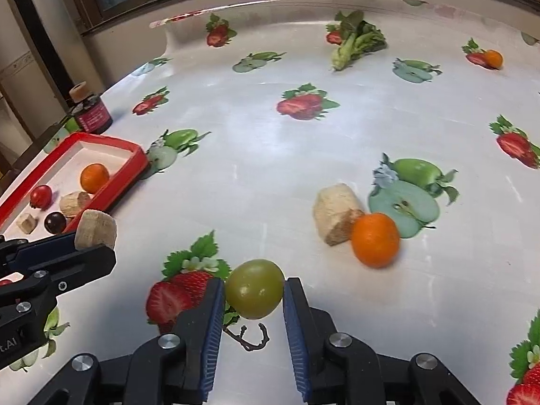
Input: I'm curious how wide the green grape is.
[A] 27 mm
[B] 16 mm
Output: A
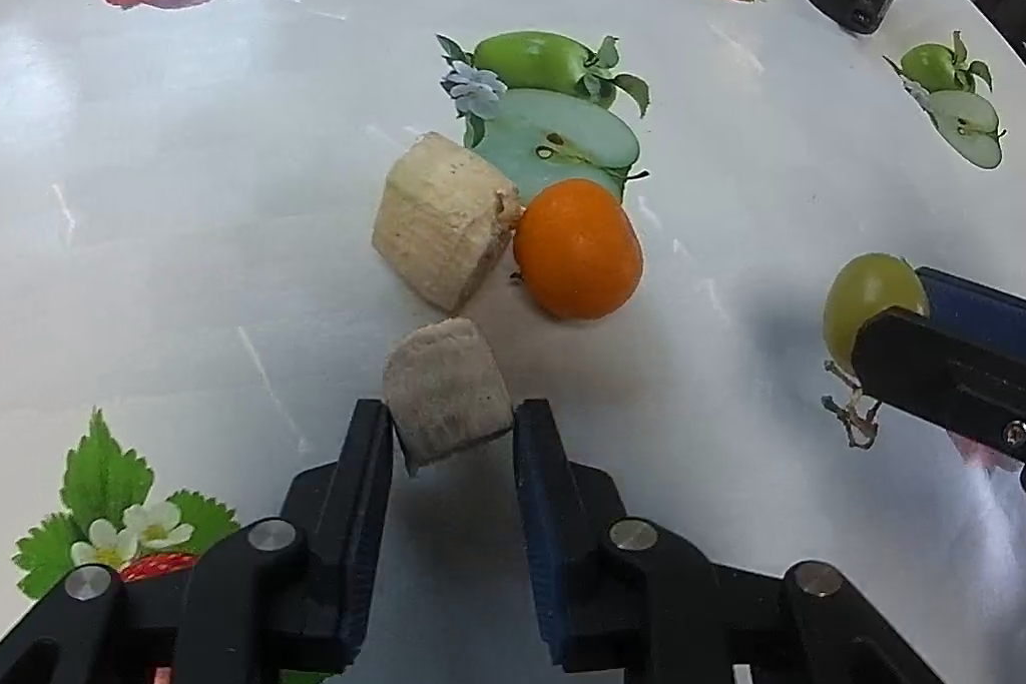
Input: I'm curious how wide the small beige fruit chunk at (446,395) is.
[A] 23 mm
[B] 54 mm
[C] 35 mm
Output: A
